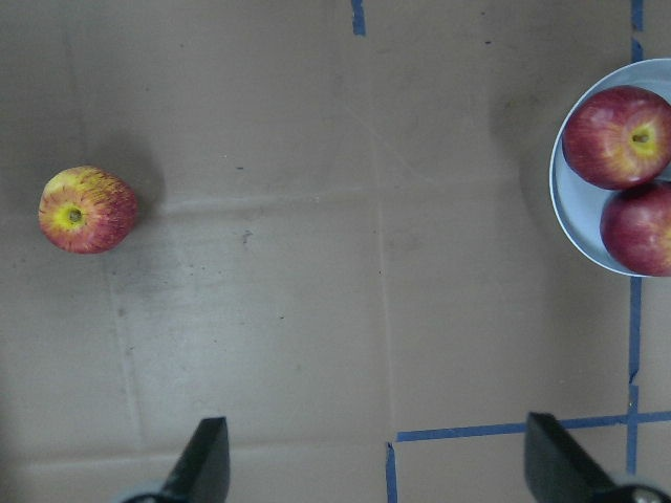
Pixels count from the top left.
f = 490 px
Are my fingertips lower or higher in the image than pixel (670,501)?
In the image, the fingertips appear higher than pixel (670,501).
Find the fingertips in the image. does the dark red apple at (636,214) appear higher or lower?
In the image, the dark red apple at (636,214) appears higher than the fingertips.
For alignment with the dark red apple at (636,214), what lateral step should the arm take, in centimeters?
21.9 cm to the right or so.
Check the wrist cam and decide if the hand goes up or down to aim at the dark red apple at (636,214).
Up, in the image.
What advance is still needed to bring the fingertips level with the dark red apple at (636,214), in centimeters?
I'd say 22.8 cm.
